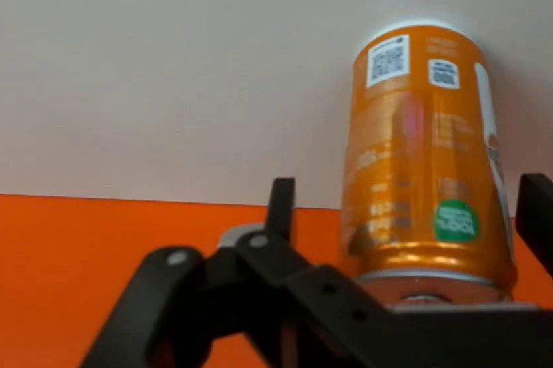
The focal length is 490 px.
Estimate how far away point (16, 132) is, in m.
0.285
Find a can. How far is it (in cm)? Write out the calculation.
Location: (422, 138)
Opposite edges: (344, 165), (500, 164)
Size in pixels = √((500 − 344)² + (165 − 164)²) = 156 px
Physical size ≈ 5.2 cm
Distance from the camera = focal length × physical size / size in pixels = 490 × 5.2 / 156 = 16.3 cm
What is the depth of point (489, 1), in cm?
18.2
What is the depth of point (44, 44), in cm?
22.4
